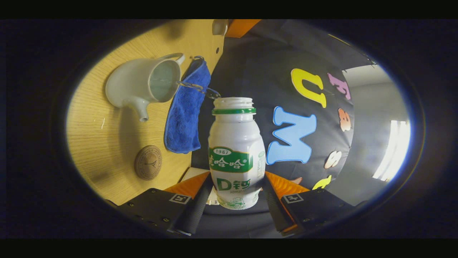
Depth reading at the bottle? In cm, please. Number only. 9.1
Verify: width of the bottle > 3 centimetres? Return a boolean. True
